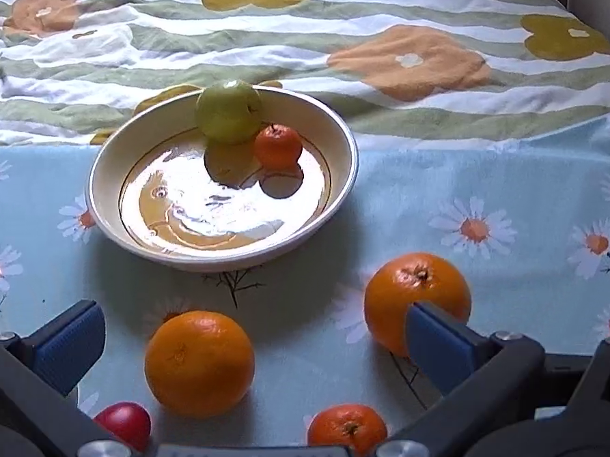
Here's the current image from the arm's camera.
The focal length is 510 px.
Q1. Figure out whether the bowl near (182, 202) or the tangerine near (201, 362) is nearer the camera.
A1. The tangerine

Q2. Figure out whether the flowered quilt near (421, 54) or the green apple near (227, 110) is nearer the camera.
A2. The green apple

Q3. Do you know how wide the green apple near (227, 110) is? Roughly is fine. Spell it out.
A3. Five centimetres

